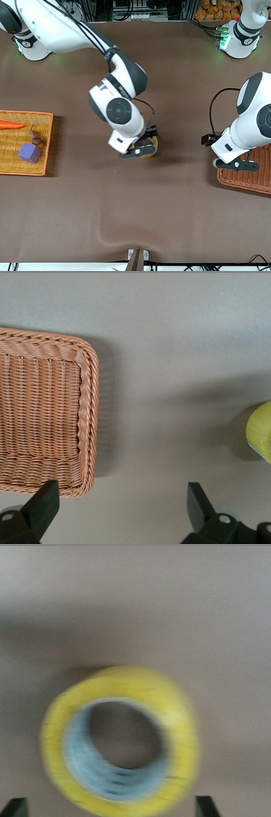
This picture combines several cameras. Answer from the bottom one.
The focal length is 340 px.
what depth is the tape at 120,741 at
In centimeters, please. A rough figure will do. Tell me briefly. It's 29cm away.
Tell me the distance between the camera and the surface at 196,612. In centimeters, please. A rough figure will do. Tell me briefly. Estimated at 26cm.
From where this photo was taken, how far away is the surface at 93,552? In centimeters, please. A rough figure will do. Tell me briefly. Roughly 26cm.
